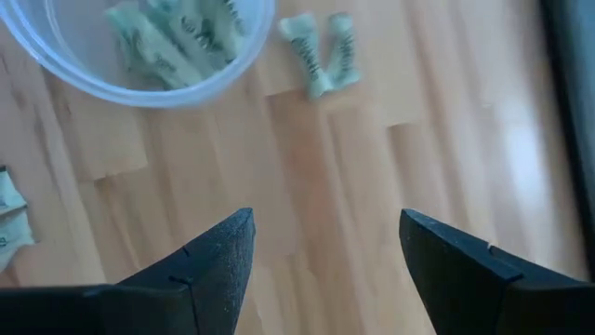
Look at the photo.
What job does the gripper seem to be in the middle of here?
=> It seems to be gathering small crumpled pale green pieces from the table into a clear container.
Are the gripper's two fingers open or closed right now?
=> Open, with a gap between them
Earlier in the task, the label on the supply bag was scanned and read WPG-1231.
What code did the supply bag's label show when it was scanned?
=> The supply bag's label read WPG-1231.
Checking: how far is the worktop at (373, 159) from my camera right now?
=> 0.244 meters
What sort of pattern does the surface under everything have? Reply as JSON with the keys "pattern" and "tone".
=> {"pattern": "wood grain in plank-like strips", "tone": "light brown"}
